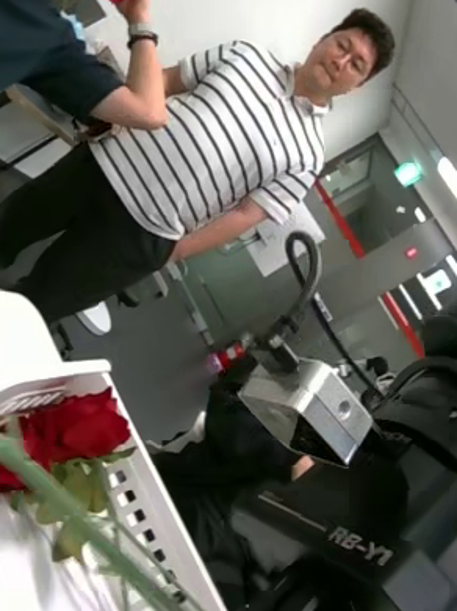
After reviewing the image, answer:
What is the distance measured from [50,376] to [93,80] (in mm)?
801

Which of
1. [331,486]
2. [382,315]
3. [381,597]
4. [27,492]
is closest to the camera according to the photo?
[381,597]

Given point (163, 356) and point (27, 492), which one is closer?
point (27, 492)

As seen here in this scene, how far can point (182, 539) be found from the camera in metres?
0.740

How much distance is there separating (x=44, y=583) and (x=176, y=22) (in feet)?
9.560

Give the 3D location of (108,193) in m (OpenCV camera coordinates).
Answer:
(-0.280, -0.263, 1.415)

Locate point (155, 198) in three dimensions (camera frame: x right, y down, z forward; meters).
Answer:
(-0.168, -0.249, 1.401)

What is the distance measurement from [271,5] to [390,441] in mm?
3464

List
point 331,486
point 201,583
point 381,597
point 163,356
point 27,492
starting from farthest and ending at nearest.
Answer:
point 163,356 → point 201,583 → point 27,492 → point 331,486 → point 381,597

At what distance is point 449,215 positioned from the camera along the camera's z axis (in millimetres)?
5516

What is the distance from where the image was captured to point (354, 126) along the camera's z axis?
5.437 meters

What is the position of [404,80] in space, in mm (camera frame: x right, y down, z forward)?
(1453, -1855, 4905)

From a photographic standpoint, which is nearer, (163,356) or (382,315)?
(163,356)

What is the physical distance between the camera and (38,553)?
640 mm

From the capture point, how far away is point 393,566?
235 millimetres

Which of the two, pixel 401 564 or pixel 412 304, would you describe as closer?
pixel 401 564

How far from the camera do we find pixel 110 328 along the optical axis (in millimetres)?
3747

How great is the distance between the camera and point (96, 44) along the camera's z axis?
2678mm

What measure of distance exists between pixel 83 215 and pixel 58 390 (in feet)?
2.846

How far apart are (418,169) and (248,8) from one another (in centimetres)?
296.2

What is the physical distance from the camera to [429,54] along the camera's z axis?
4.268 m

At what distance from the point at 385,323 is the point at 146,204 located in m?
4.554

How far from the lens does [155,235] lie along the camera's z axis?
144.2 cm
